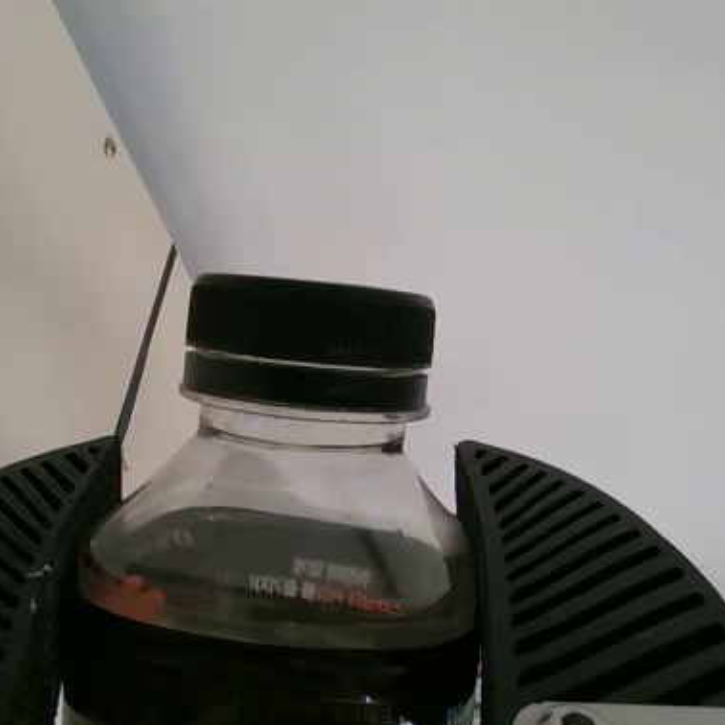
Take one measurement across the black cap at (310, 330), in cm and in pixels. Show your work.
True size ≈ 1.7 cm
Opposite edges: (303, 407), (315, 283)
Size in pixels = √((315 - 303)² + (407 - 283)²) = 125 px
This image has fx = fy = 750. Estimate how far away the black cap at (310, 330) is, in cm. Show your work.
Distance = focal length · true size / size in pixels = 750 · 1.7 / 125 = 10.2 cm
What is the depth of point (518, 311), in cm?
67.4
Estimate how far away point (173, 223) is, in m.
0.656
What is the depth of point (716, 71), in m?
0.471
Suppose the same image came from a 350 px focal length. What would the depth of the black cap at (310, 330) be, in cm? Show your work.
Distance = focal length · true size / size in pixels = 350 · 1.7 / 125 = 4.8 cm
